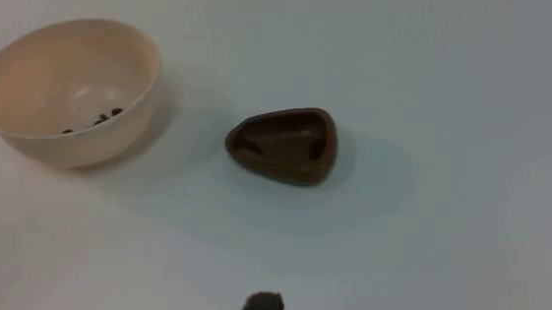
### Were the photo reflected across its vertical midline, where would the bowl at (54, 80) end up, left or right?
right

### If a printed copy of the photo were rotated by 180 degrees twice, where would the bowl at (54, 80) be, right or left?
left

